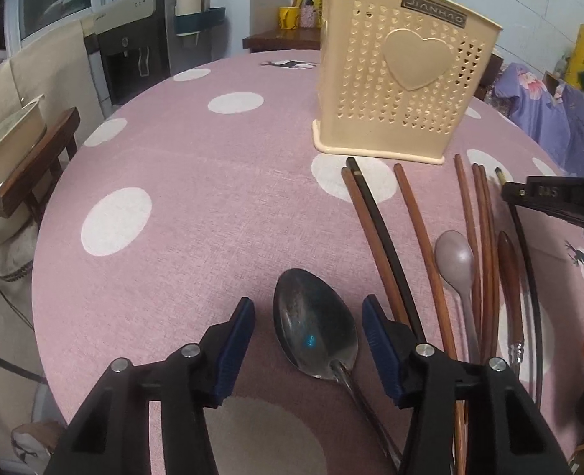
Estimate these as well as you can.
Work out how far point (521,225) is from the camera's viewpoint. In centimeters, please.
Maybe 16.2 cm.

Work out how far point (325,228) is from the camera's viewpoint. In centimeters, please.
Maybe 16.3 cm.

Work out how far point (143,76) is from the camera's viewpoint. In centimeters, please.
Maybe 61.2 cm.

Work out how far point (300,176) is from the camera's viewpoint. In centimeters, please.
Maybe 19.3 cm.

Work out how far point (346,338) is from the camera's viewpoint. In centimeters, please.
Maybe 10.7 cm.

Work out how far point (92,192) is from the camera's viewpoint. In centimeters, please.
Maybe 18.4 cm.

